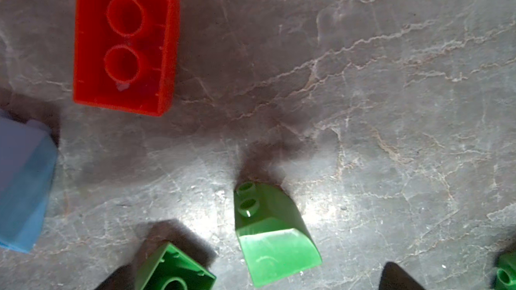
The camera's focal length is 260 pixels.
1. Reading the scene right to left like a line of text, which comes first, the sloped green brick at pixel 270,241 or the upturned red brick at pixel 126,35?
the sloped green brick
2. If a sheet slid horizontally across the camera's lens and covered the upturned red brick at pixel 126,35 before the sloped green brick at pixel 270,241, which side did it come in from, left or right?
left
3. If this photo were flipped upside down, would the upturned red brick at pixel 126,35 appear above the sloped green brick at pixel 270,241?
no
